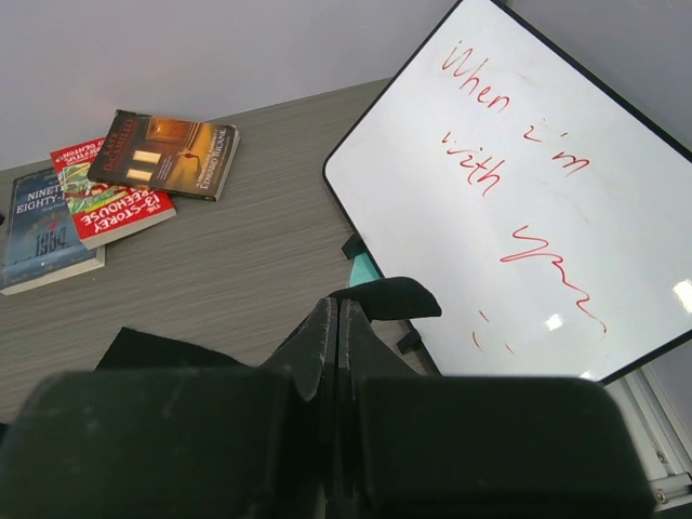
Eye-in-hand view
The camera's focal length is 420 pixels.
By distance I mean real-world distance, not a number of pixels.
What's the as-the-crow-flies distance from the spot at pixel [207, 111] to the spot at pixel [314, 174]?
23.0 centimeters
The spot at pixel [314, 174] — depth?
63.6 centimeters
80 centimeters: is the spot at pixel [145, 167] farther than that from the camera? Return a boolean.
False
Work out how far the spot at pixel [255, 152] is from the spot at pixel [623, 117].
49.4 centimeters
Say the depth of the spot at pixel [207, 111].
70.3 centimeters
